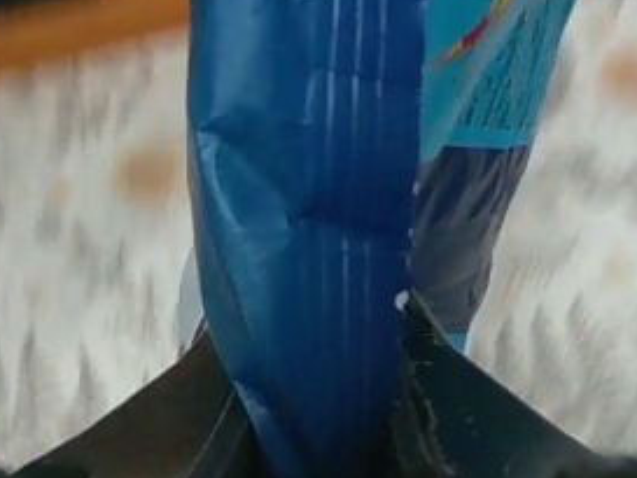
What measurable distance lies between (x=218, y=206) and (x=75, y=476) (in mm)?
27

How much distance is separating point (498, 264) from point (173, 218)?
7.16 inches

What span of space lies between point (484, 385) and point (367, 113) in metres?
0.03

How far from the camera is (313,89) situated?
0.09 metres

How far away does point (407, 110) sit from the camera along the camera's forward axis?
0.09 meters

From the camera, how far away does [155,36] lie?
627 millimetres

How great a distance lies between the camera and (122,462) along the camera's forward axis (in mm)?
79

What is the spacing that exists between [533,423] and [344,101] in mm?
32

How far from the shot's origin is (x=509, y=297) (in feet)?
1.72

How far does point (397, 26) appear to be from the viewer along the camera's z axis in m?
0.09

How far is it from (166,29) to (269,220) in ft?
1.83

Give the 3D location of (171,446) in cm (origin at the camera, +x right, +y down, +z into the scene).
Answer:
(-1.2, 1.7, 8.3)

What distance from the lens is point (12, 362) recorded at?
0.54 metres

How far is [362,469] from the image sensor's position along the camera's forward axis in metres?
0.10

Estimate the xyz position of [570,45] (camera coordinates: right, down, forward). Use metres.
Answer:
(0.151, -0.116, 0.595)

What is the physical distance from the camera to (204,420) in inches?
3.53

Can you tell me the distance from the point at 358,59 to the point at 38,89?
0.58 metres

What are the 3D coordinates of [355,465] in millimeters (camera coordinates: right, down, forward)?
(3, 21, 96)
